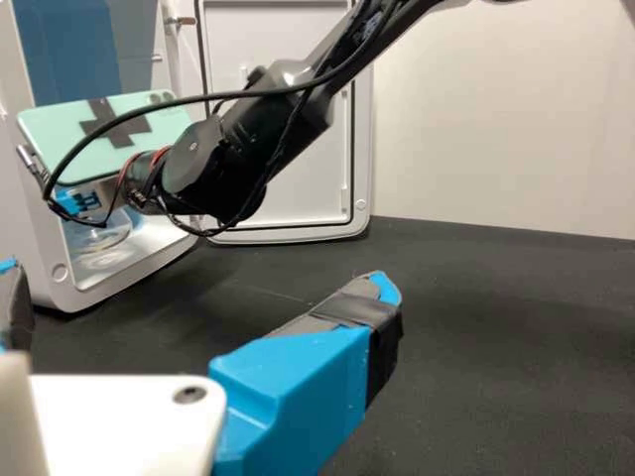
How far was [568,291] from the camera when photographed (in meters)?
0.529

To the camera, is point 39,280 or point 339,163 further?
point 339,163

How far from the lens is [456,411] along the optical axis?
345 millimetres

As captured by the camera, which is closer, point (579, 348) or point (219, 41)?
point (579, 348)

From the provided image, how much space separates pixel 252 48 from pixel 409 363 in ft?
1.491

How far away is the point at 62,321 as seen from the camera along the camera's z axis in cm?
47.9

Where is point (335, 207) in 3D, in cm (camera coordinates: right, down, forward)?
(3.2, -5.0, 68.7)

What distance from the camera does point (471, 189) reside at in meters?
0.746

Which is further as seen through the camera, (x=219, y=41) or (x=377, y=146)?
(x=377, y=146)

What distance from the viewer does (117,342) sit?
1.447ft

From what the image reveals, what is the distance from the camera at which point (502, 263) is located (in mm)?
610

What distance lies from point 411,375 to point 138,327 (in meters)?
0.281

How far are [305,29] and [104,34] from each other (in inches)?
10.61

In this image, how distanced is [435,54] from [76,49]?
523 millimetres

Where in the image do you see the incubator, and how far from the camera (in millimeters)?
(40, 268), 448 millimeters

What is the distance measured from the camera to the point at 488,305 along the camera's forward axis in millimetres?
499

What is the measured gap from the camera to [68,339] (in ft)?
1.469

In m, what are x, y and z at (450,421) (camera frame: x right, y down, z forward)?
(0.101, 0.136, 0.335)
